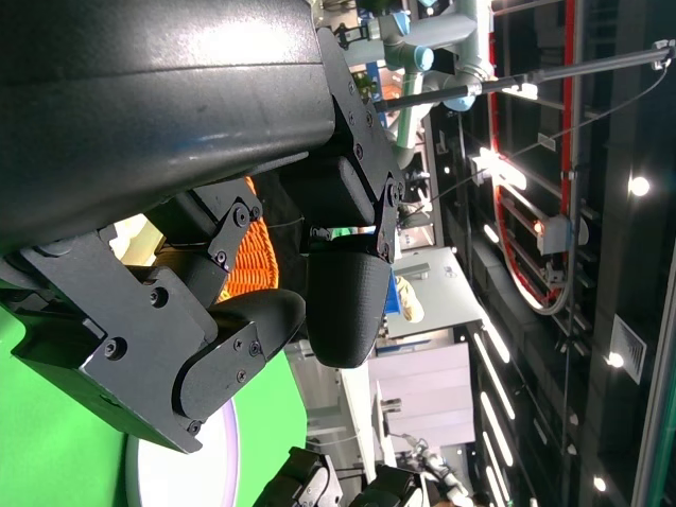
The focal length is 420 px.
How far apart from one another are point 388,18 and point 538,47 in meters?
3.48

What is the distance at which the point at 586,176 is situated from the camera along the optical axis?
3635 mm

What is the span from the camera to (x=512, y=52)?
449.0 centimetres

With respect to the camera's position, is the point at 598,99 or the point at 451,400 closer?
the point at 598,99

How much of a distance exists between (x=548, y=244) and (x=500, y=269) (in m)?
1.36

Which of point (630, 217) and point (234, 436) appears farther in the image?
point (630, 217)

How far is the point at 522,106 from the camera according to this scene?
4.43m

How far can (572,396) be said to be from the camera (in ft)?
13.84

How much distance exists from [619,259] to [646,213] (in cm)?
43.1

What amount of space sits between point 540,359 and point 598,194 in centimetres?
196.0

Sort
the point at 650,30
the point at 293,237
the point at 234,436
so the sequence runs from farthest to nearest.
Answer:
the point at 650,30, the point at 293,237, the point at 234,436

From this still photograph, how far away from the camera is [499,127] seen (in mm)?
4856

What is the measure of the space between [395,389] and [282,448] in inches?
161.49

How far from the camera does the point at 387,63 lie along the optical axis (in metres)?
1.54

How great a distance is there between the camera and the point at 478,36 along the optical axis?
1.64 m

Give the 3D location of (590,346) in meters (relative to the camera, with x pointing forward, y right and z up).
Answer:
(4.000, 2.468, -0.907)

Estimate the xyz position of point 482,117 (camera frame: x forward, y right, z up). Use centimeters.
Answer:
(499.3, 174.1, 164.5)

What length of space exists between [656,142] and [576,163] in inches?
31.18

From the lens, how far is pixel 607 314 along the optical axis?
11.427 feet

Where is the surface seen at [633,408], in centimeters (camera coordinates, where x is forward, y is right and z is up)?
(362.3, 262.6, -138.4)

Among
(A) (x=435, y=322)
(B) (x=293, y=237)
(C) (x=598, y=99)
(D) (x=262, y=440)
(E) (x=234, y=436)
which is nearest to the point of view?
(E) (x=234, y=436)

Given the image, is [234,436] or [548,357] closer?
[234,436]

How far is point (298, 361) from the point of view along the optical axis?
46.51 inches
